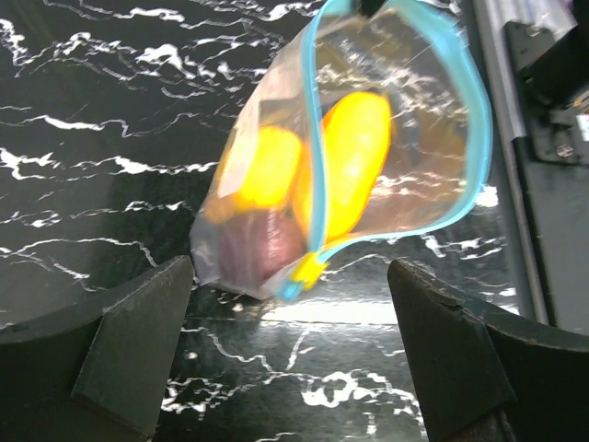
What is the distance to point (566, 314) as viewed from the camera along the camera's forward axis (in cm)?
33.7

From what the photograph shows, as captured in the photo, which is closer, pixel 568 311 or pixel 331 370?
pixel 331 370

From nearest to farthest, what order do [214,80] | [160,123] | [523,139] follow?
[160,123] < [214,80] < [523,139]

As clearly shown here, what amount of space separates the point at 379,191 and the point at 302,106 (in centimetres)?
19.4

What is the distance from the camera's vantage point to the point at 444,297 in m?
0.102

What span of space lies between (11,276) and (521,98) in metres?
0.531

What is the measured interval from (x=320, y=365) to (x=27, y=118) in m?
0.328

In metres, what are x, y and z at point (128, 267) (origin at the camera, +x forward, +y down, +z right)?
(0.285, 0.034, -0.134)

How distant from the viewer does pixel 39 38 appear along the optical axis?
33.8 cm

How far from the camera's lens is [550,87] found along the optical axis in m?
0.393

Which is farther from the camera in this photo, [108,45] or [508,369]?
[108,45]

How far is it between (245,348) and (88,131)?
0.234 m

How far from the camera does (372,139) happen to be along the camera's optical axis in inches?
9.84

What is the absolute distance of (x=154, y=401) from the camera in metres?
0.110

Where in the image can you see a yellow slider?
(310, 269)

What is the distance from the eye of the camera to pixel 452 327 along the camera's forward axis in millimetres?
92

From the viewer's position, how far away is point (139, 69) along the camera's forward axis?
345 millimetres

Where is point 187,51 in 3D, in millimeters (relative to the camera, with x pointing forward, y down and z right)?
(362, -176, -110)
